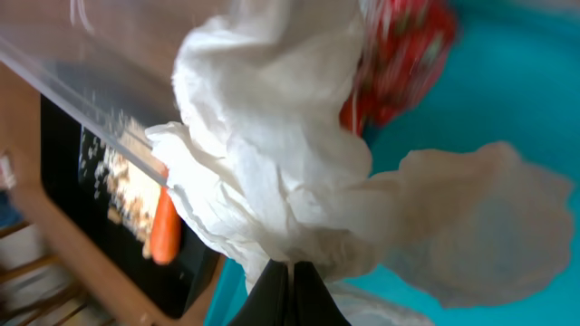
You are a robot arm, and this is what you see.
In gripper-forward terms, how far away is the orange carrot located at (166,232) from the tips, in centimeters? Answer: 17.2
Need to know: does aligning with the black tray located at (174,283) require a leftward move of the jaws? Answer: yes
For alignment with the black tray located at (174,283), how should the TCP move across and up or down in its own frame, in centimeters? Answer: left 13.3 / down 19.9
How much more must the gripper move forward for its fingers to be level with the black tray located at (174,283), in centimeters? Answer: 16.9
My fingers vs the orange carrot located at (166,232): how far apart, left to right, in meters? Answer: left 0.129
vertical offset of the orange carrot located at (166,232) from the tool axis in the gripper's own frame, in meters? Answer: down 0.126
